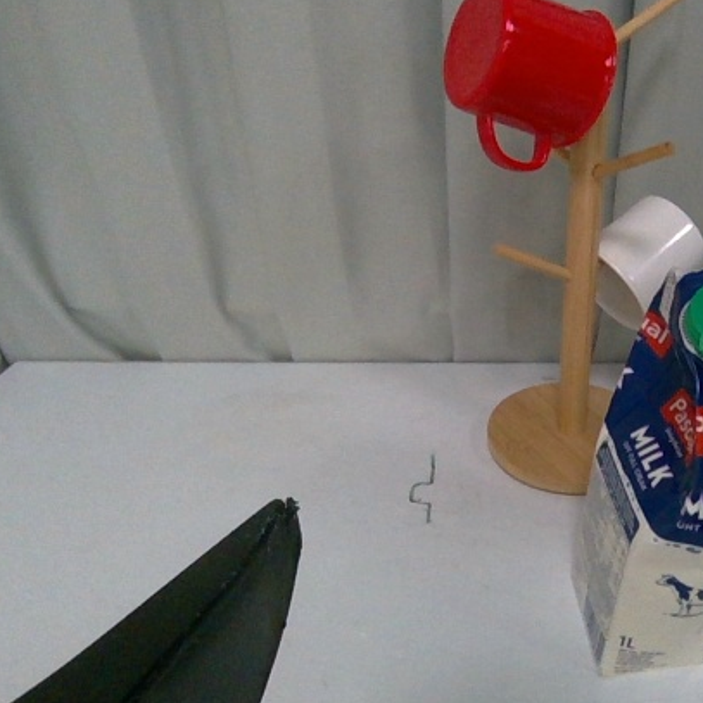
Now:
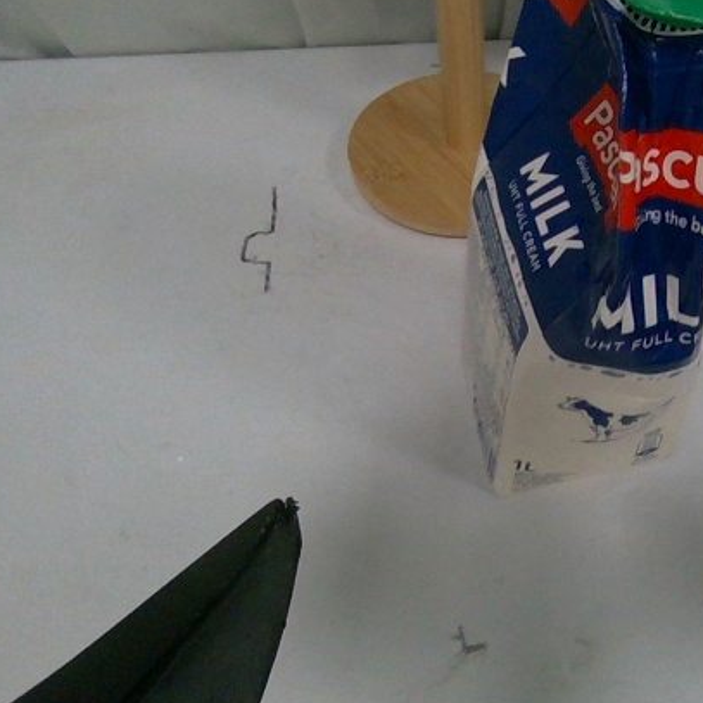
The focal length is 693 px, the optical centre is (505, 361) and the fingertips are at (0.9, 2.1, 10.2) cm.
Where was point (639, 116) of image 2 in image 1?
out of view
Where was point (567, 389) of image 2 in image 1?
[663, 567]
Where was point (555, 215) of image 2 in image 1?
[654, 459]
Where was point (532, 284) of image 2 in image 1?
[641, 497]
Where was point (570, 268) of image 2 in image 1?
[665, 488]
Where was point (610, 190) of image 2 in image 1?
[687, 445]
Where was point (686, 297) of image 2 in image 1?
out of view
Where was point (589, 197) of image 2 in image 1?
[674, 450]
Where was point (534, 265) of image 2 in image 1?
[642, 487]
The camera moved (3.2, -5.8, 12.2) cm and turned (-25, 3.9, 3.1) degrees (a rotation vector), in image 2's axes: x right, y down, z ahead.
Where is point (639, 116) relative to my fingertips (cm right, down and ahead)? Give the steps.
In image 1: out of view, so can't triangulate
Estimated depth ≈ 13.2 cm
Right of the camera = (x - centre x) * depth / focal length = (639 - 505) * 13.2 / 693 = 2.6 cm
Down from the camera = (y - centre y) * depth / focal length = (116 - 361) * 13.2 / 693 = -4.7 cm
Offset = (right, down, depth) - fingertips = (2.6, -4.7, 13.2) - (0.9, 2.1, 10.2) = (1.7, -6.8, 3.0) cm
If I closed now, would that point be between the fingertips? no
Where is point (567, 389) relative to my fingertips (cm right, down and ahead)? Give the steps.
In image 1: (663, 567)
Lens distortion: small
With the camera's turn undone = (663, 567) rotated by (25, -3.9, -3.1) degrees = (612, 250)
Shift in y = 250 - 389 = -139 px
Pixels from centre = 250 - 361 = -111 px
Depth = (focal length * move down - pixels from centre * move ahead) / shift = (693 * (-5.8) - (-111) * 12.2) / (-139) = (-4019.4 - (-1354.2)) / (-139) = -2665.2 / (-139) = 19.2 cm
Right of the camera = (x - centre x) * depth / focal length = (567 - 505) * 19.2 / 693 = 1.7 cm
Down from the camera = (y - centre y) * depth / focal length = (389 - 361) * 19.2 / 693 = 0.8 cm
Offset = (right, down, depth) - fingertips = (1.7, 0.8, 19.2) - (0.9, 2.1, 10.2) = (0.8, -1.3, 9.0) cm
If I closed now, would that point be between the fingertips? no
